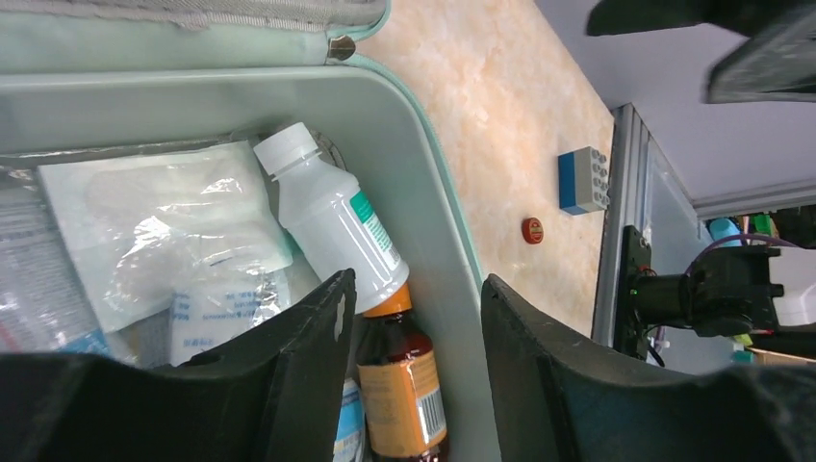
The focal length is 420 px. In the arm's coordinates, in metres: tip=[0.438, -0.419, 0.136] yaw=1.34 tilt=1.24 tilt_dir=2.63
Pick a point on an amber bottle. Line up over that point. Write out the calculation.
Amber bottle: at (399, 385)
Where the gripper would land: (308, 303)
Gap right in the image ≈ 0.047 m
Gap up in the image ≈ -0.041 m
Image right, in the arm's axes = (cos(yaw), sin(yaw)) = (cos(1.34), sin(1.34)) = (0.229, 0.973)
Image up, in the arm's axes = (-sin(yaw), cos(yaw)) = (-0.973, 0.229)
Move = gap right * image right + gap up * image up = 0.047 * (0.229, 0.973) + (-0.041) * (-0.973, 0.229) = (0.051, 0.036) m
Goal = tip + move = (0.438, -0.419) + (0.051, 0.036) = (0.489, -0.383) m
Distance to move = sqrt(0.051^2 + 0.036^2) = 0.062 m
Lined up before moving (within 0.02 m)? 0.062 >= 0.02, so no
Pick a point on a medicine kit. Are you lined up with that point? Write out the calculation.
Medicine kit: at (437, 242)
Where the gripper would land: (308, 303)
Gap right in the image ≈ 0.052 m
Gap up in the image ≈ 0.033 m
Image right, in the arm's axes = (cos(yaw), sin(yaw)) = (cos(1.34), sin(1.34)) = (0.229, 0.973)
Image up, in the arm's axes = (-sin(yaw), cos(yaw)) = (-0.973, 0.229)
Move = gap right * image right + gap up * image up = 0.052 * (0.229, 0.973) + 0.033 * (-0.973, 0.229) = (-0.020, 0.058) m
Goal = tip + move = (0.438, -0.419) + (-0.020, 0.058) = (0.418, -0.361) m
Distance to move = sqrt((-0.020)^2 + 0.058^2) = 0.061 m
Lined up (within 0.02 m)? 0.061 >= 0.02, so no
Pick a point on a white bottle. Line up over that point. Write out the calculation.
White bottle: at (331, 227)
Where the gripper would land: (308, 303)
Gap right in the image ≈ -0.001 m
Gap up in the image ≈ 0.035 m
Image right, in the arm's axes = (cos(yaw), sin(yaw)) = (cos(1.34), sin(1.34)) = (0.229, 0.973)
Image up, in the arm's axes = (-sin(yaw), cos(yaw)) = (-0.973, 0.229)
Move = gap right * image right + gap up * image up = -0.001 * (0.229, 0.973) + 0.035 * (-0.973, 0.229) = (-0.034, 0.007) m
Goal = tip + move = (0.438, -0.419) + (-0.034, 0.007) = (0.404, -0.412) m
Distance to move = sqrt((-0.034)^2 + 0.007^2) = 0.035 m
Lined up before moving (within 0.02 m)? 0.035 >= 0.02, so no
